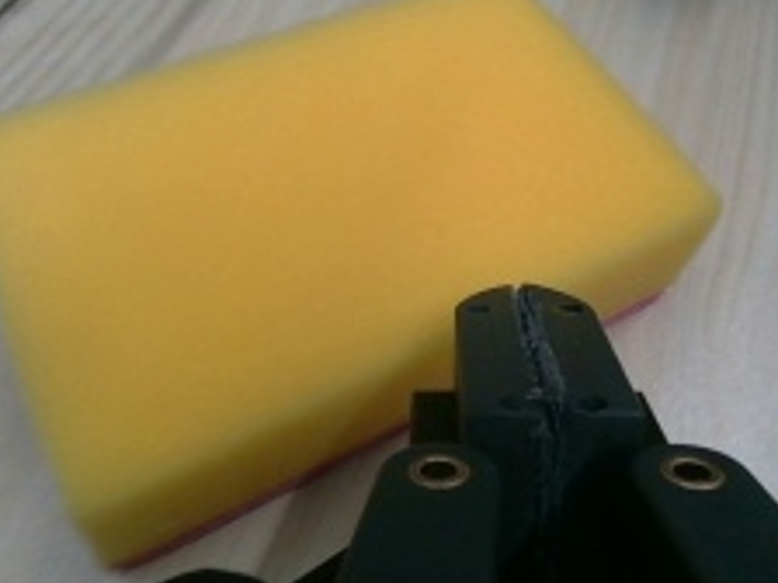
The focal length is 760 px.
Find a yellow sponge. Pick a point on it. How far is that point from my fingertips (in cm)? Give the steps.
Where the fingertips would meet: at (516, 348), depth ≈ 11.4 cm
Yellow sponge: at (244, 216), depth ≈ 11.7 cm
Ahead = object depth − fingertip depth = 11.7 − 11.4 = 0.3 cm
Right of the fingertips ≈ -4.2 cm
Down from the fingertips ≈ -2.0 cm
Distance = √(ahead² + right² + down²) = √(0.3² + (-4.2)² + (-2.0)²) = 4.7 cm
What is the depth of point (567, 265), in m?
0.116
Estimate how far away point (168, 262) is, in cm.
11.2
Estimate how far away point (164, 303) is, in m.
0.108
